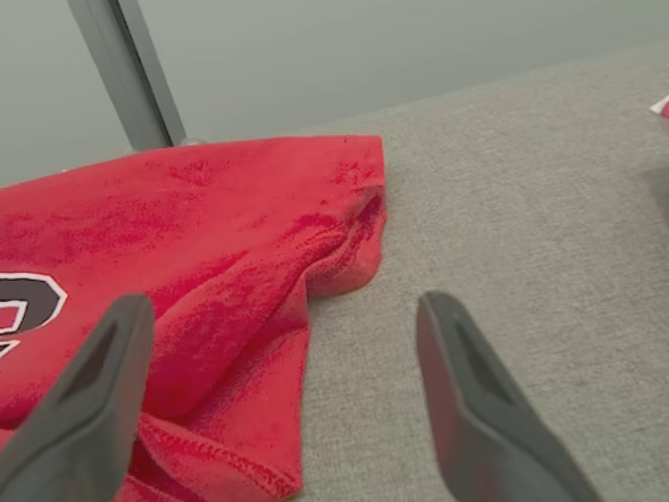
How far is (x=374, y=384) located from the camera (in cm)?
20.9

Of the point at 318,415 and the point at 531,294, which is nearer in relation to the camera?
the point at 318,415

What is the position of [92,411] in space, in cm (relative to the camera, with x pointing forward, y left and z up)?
(7.6, 2.9, -1.9)

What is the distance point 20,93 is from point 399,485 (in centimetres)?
63.3

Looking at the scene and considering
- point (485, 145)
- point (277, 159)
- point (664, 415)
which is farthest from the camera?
point (485, 145)

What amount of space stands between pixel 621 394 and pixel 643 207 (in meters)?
0.095

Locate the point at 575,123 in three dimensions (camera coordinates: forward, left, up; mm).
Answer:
(327, -115, 61)

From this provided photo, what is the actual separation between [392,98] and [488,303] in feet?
1.684

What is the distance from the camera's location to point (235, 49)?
661 millimetres

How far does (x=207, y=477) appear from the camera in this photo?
16.2cm

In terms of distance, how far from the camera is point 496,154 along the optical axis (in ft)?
1.038

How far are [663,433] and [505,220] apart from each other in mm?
109

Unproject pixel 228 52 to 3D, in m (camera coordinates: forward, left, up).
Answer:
(0.662, 0.109, 0.202)

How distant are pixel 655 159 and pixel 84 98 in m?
0.566

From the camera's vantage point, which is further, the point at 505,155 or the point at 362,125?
the point at 362,125

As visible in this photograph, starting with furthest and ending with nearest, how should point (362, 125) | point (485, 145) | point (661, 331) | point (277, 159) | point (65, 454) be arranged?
point (362, 125), point (485, 145), point (277, 159), point (661, 331), point (65, 454)

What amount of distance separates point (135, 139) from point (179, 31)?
0.131 m

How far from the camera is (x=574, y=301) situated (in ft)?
0.736

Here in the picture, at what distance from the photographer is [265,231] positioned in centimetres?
25.2

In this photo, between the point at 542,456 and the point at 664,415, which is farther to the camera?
the point at 664,415

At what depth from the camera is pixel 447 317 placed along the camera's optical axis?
0.099 metres

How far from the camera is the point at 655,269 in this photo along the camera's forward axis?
0.753 feet

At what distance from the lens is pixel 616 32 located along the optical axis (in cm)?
69.5
